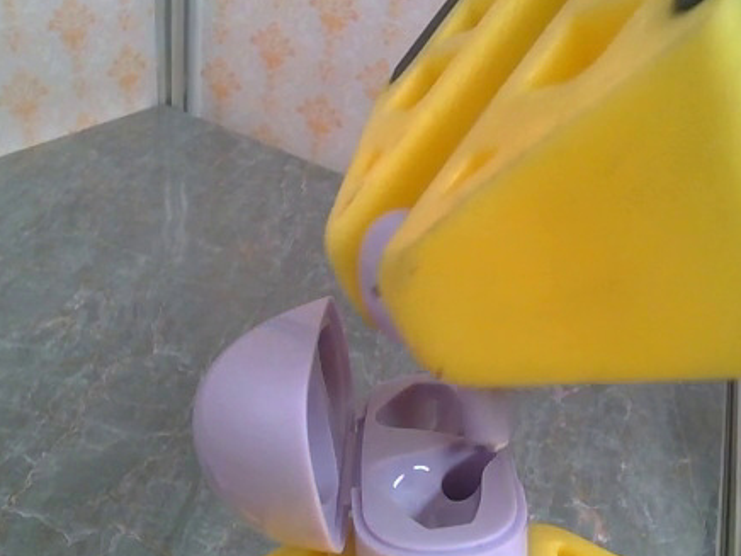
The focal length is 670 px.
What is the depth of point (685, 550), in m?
0.437
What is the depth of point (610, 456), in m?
0.493
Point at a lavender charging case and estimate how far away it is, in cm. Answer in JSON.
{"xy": [415, 468], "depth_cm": 7.8}
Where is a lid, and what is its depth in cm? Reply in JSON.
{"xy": [276, 439], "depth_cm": 6.7}
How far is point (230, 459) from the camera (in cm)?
6.9
